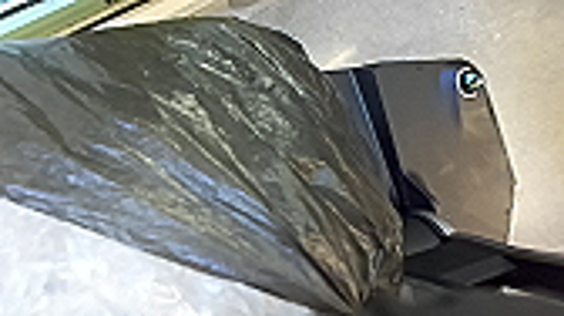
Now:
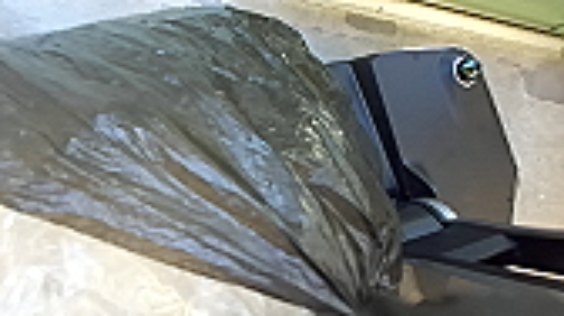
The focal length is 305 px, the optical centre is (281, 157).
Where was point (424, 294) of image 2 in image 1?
out of view
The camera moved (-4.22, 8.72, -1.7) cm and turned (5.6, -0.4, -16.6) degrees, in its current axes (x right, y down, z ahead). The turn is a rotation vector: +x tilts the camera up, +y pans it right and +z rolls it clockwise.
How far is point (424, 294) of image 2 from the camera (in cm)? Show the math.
In image 1: out of view, so can't triangulate
Depth: about 18.9 cm
